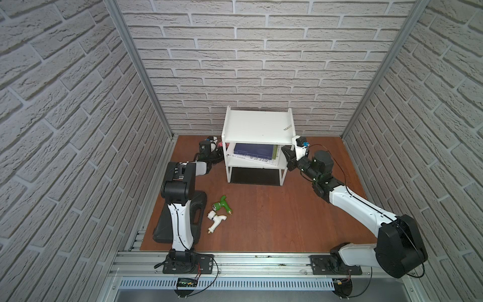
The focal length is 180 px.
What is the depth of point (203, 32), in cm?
79.2
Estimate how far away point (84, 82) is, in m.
0.60
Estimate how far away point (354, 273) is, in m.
0.73
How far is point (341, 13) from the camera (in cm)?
73.9
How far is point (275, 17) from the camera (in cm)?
74.8
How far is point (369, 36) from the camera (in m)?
0.80
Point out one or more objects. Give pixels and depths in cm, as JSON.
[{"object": "white plastic faucet", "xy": [216, 219], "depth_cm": 85.9}, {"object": "aluminium front rail", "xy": [245, 266], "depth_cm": 76.8}, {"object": "round black connector puck", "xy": [343, 288], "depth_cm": 71.2}, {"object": "green toy drill", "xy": [216, 206], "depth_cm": 88.3}, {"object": "small green circuit board", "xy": [181, 281], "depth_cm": 73.5}]
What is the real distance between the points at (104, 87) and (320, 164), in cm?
84.0
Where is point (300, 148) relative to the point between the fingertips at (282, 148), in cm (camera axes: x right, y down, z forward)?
4.3, 0.4, -12.7
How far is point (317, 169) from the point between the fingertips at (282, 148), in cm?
20.2
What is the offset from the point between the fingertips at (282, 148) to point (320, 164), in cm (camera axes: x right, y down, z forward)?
9.6, 6.2, -17.9
